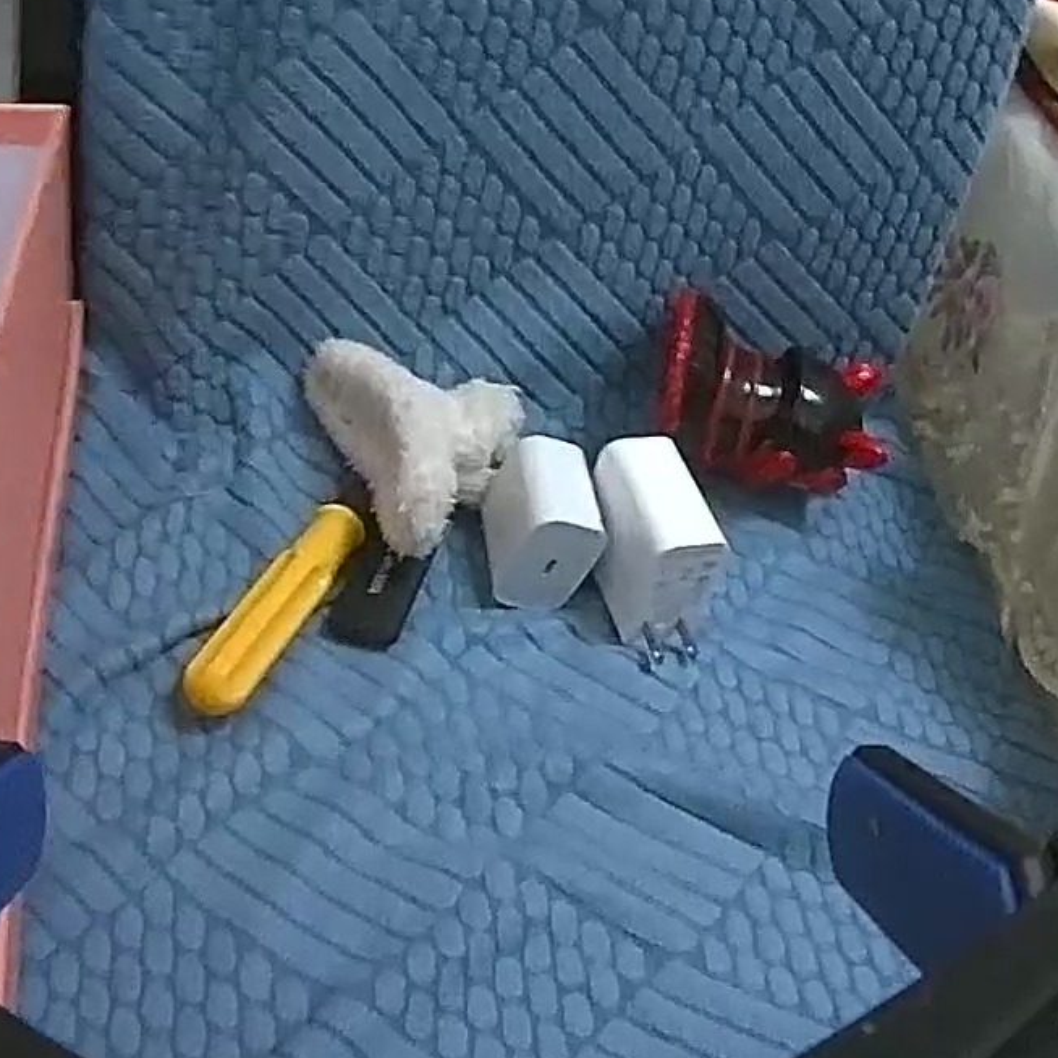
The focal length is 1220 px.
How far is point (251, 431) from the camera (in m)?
0.454
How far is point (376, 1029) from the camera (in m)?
0.305
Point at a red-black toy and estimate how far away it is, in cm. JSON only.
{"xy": [756, 414], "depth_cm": 45.9}
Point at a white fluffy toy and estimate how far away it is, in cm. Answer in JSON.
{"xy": [411, 450], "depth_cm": 41.5}
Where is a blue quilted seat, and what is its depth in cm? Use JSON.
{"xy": [476, 753], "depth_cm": 37.7}
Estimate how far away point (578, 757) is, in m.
0.380
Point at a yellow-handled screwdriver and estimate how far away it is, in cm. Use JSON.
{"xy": [266, 612], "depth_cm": 38.2}
